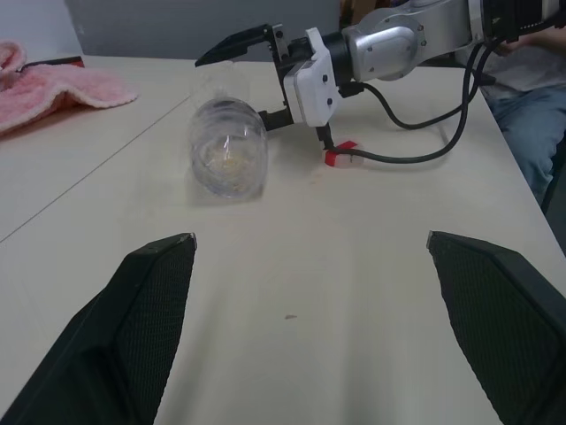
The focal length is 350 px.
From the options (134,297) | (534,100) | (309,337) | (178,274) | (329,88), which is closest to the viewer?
(134,297)

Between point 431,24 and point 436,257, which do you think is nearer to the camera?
point 436,257

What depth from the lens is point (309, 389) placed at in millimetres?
161

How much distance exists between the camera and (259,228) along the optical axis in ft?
0.831

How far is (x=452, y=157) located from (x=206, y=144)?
0.227 metres

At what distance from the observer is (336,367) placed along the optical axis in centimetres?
16.9

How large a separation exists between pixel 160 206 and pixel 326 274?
0.481ft

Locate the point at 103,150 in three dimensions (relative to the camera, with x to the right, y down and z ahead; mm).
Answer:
(-188, -65, 361)

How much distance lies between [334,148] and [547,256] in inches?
6.97

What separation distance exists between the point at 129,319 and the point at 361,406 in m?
0.131

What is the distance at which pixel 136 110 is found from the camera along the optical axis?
1.474 ft

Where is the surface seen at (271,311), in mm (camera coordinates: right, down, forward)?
(-7, 55, 195)

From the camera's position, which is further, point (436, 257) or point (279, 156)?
point (279, 156)

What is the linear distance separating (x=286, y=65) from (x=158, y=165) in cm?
15.1

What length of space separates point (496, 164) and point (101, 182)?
36.1 centimetres

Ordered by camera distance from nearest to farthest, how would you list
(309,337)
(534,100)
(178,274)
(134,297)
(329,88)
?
(134,297)
(178,274)
(309,337)
(329,88)
(534,100)

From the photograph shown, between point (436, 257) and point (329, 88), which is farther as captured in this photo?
point (329, 88)

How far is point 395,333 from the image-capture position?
0.183m

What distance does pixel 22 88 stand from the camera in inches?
17.76

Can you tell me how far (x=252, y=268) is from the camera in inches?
8.70

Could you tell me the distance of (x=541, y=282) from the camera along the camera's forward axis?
66mm

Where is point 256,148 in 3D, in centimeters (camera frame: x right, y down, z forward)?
(-2.2, -5.2, 27.9)

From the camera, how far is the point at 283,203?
0.278 m
